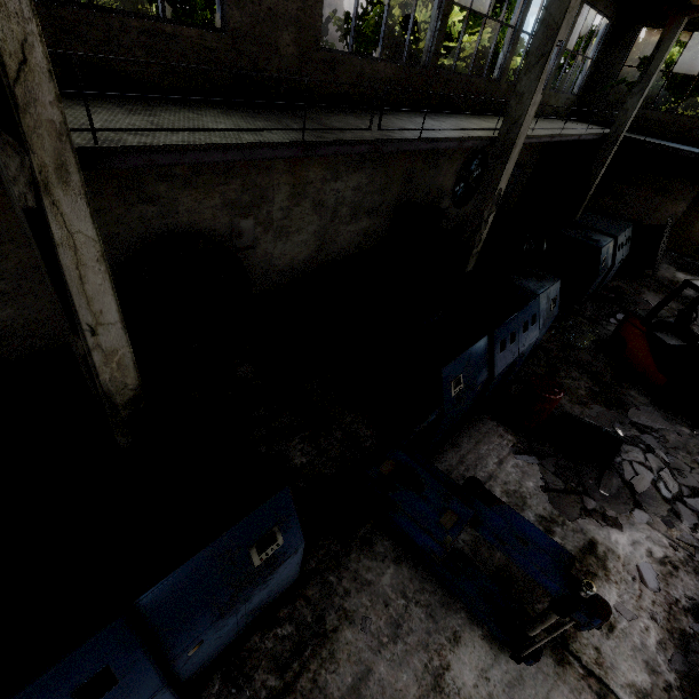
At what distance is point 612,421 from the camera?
7637 millimetres

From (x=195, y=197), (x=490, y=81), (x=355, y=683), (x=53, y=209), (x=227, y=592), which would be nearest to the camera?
(x=53, y=209)

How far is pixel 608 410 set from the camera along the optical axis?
26.0ft

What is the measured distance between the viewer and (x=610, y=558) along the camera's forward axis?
5.35 m

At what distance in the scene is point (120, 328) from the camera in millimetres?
3873

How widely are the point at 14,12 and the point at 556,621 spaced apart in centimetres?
760

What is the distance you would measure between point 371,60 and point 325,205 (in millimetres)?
3102

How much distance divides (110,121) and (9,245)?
266cm

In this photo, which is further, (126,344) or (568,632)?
(568,632)

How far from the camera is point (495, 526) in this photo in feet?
12.2

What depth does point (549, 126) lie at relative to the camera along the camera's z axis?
12.9 m

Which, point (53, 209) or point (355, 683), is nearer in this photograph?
point (53, 209)

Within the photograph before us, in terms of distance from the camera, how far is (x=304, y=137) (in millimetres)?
5041

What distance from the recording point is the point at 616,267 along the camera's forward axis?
41.7 ft

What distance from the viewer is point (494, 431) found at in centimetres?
691

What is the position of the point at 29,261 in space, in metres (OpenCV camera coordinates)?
(-4.83, -1.32, 5.44)

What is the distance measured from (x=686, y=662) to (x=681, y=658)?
0.06 m

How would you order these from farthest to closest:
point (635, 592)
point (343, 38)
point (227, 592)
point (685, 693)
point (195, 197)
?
1. point (343, 38)
2. point (195, 197)
3. point (635, 592)
4. point (685, 693)
5. point (227, 592)

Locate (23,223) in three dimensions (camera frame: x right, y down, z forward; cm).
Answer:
(-275, -106, 304)

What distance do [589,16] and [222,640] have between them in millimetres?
80197

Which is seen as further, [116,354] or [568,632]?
[568,632]

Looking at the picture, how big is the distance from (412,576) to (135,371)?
4.30m

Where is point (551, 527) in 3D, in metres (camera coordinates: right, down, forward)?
(3.06, 2.70, 5.58)
